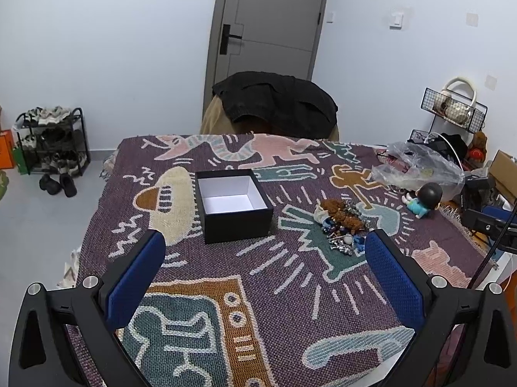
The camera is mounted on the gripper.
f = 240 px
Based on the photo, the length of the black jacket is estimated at 49.1 cm.
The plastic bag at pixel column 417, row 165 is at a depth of 57.5 cm.
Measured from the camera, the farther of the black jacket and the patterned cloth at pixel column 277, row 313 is the black jacket.
